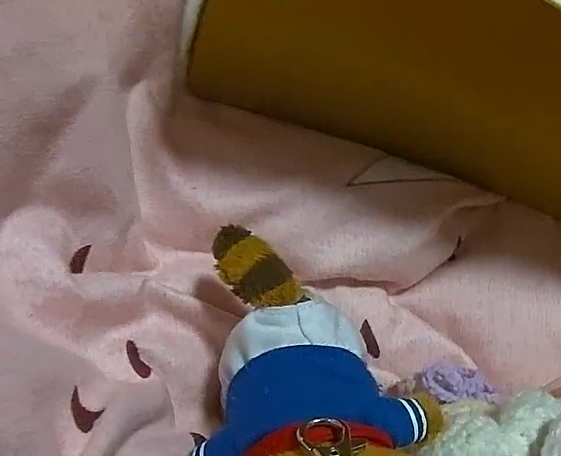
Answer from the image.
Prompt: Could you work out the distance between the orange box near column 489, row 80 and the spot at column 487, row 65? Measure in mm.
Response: approx 8 millimeters

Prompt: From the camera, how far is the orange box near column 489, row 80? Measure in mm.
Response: 183 millimeters.

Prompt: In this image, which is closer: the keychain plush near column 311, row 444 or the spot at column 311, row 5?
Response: The nearer one is the keychain plush near column 311, row 444.

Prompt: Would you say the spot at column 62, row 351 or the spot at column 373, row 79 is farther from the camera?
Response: It would be the spot at column 373, row 79.

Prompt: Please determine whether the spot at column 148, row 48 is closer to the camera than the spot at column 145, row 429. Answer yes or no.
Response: no

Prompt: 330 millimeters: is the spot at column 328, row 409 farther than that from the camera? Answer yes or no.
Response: no

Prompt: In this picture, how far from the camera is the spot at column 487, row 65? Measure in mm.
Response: Maybe 176 millimeters.

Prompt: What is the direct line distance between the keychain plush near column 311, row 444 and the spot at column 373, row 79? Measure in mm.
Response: The distance is about 128 millimeters.

